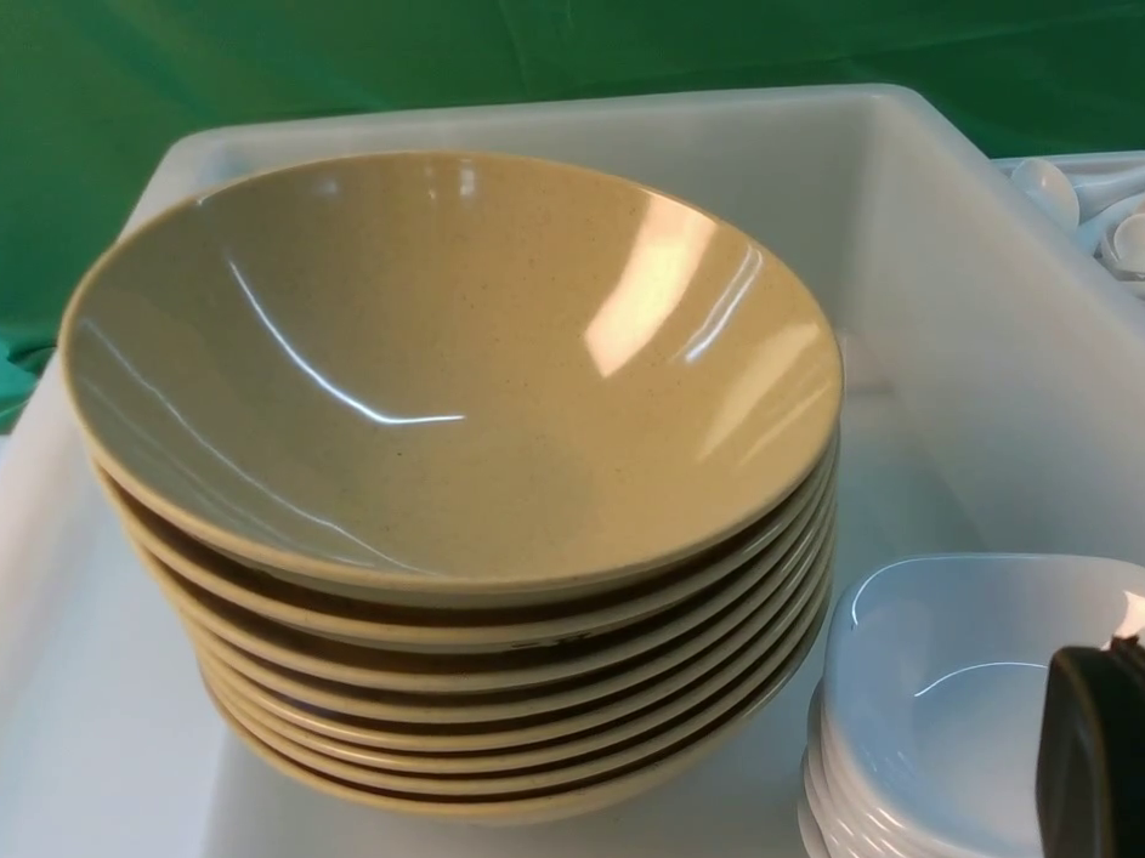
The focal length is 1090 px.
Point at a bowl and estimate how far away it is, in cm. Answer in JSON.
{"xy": [455, 374], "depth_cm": 39.9}
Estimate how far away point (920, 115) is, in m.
0.608
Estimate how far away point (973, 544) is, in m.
0.518
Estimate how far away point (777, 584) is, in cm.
30.5
